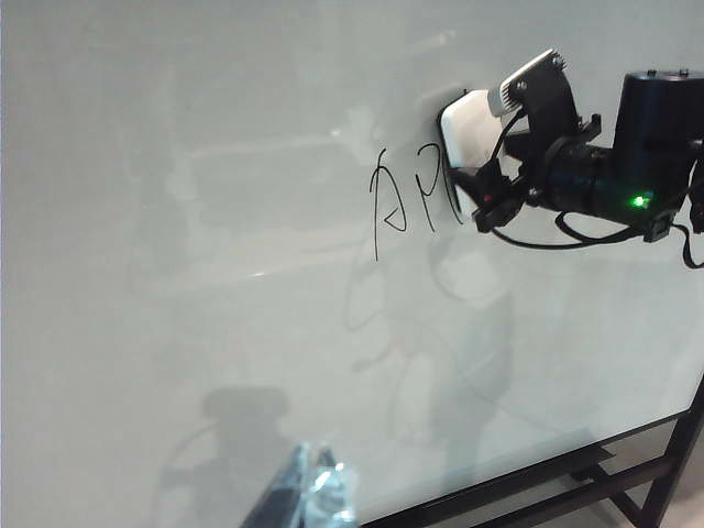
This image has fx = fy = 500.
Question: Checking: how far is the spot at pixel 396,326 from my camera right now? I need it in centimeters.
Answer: Maybe 60 centimeters.

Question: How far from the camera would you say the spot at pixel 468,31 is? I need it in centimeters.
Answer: The depth is 48 centimeters.

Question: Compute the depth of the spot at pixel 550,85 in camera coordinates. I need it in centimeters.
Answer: Estimated at 41 centimeters.

